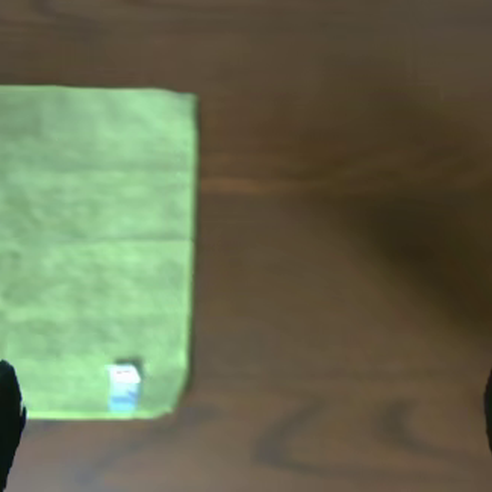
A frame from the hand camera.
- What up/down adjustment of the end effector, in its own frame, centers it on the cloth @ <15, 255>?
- Down by 13.5 cm.
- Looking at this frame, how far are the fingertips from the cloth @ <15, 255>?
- 38.5 cm.
